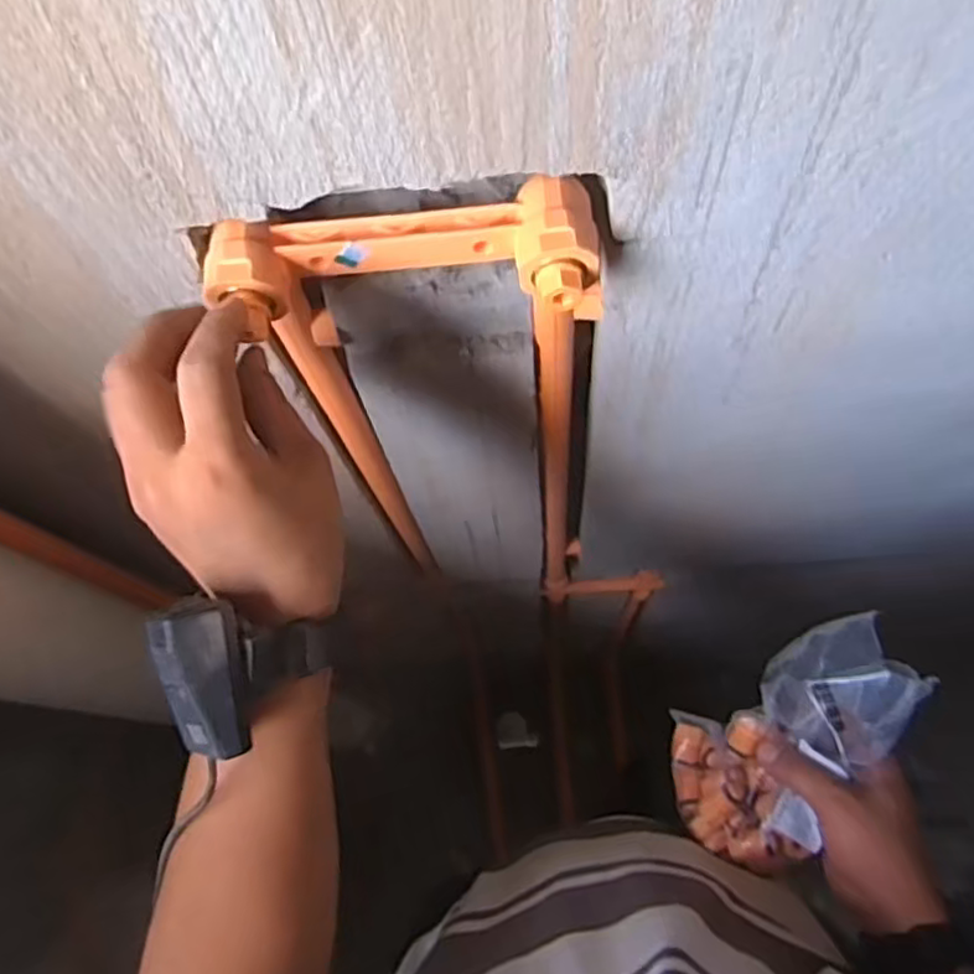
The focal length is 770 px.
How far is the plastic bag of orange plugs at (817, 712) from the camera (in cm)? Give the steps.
Edges: (686, 827), (937, 678)
Physical span ≈ 21.3 cm
Span in the image = √((937 − 686)² + (827 − 678)²) = 292 px
Depth = focal length × physical span ÷ span in the image = 770 × 21.3 ÷ 292 = 56.2 cm
